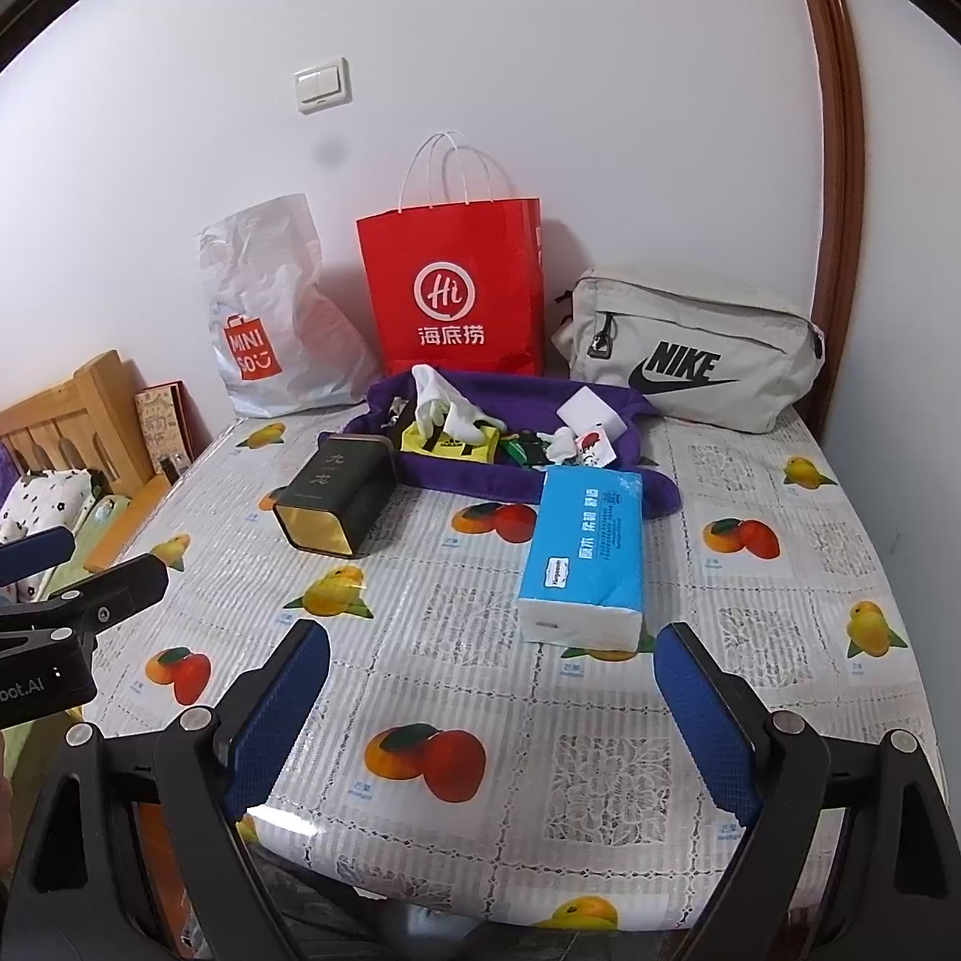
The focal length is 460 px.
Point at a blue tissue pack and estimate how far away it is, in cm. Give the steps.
Pixel: (587, 554)
Endpoints: (526, 557), (642, 561)
Apparent span = sqrt((642 - 526)**2 + (561 - 557)**2) = 116 px
Actual span ~ 8.6 cm
Depth = focal length * actual span / apparent span = 460 * 8.6 / 116 = 34.1 cm
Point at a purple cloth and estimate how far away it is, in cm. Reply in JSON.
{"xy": [483, 477], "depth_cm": 46.2}
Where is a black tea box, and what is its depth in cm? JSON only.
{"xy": [335, 503], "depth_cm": 39.0}
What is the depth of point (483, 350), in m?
0.606
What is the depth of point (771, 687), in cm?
27.8
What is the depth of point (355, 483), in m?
0.415
